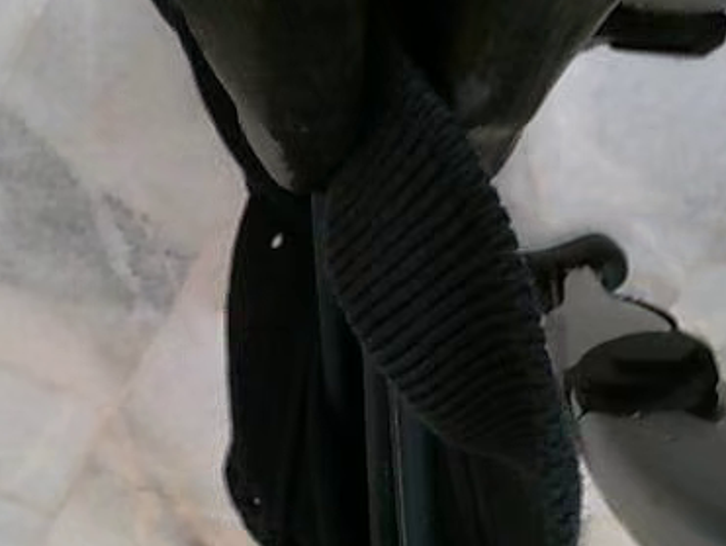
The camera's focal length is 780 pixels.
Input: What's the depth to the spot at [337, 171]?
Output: The spot at [337, 171] sits about 7.9 centimetres away.
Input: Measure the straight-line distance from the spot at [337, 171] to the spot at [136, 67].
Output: It comes to 72.8 centimetres.
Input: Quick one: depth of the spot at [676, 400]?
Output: 43.1 centimetres, roughly.
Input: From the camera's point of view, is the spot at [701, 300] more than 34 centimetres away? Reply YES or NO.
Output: YES.
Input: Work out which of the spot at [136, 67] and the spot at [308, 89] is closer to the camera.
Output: Looks like the spot at [308, 89].
